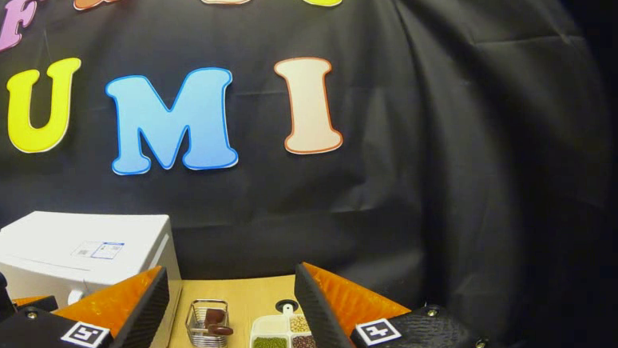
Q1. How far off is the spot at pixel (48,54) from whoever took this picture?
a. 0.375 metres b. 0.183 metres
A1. a.

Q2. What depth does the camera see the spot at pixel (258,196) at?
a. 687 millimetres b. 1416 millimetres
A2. a.

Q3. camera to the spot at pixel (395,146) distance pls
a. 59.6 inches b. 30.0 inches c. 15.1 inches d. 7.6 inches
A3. b.

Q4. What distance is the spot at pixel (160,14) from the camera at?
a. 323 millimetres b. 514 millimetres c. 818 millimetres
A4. b.

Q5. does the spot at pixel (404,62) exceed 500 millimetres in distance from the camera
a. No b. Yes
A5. b.

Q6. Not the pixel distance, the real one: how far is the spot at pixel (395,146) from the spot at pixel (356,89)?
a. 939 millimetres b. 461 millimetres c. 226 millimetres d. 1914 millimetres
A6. c.

